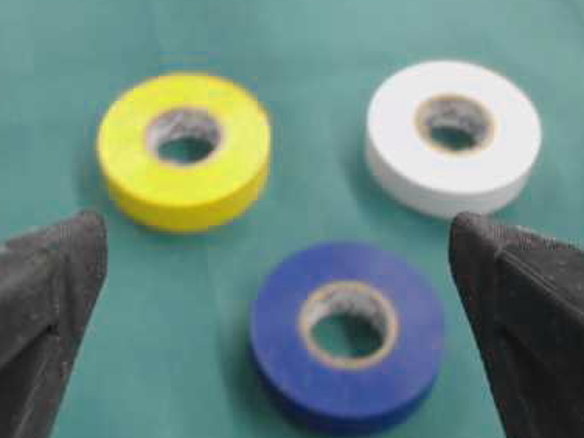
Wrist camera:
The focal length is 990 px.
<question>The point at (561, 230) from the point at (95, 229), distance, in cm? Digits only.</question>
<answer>31.2</answer>
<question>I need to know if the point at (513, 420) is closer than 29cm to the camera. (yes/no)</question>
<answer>yes</answer>
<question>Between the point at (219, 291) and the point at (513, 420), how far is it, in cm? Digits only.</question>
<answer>27.6</answer>
